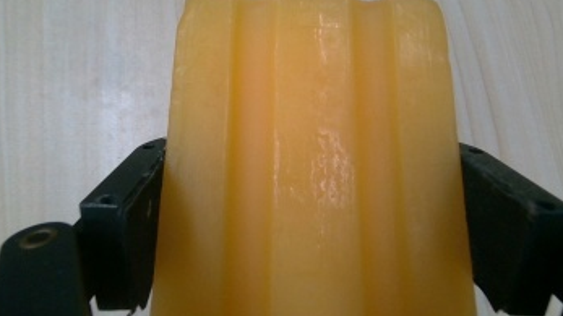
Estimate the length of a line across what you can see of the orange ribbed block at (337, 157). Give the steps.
Actual span ≈ 6.7 cm
Endpoints: (167, 157), (458, 157)
Span in the image = 458 - 167 = 291 px
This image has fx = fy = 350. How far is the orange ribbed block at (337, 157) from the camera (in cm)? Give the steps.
Distance = focal length · actual span / span in the image = 350 · 6.7 / 291 = 8.1 cm
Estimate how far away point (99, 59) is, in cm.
21.3
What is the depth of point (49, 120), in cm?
20.6
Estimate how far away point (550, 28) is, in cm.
22.1
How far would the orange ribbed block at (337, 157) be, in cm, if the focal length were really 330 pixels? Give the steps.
Distance = focal length · actual span / span in the image = 330 · 6.7 / 291 = 7.6 cm
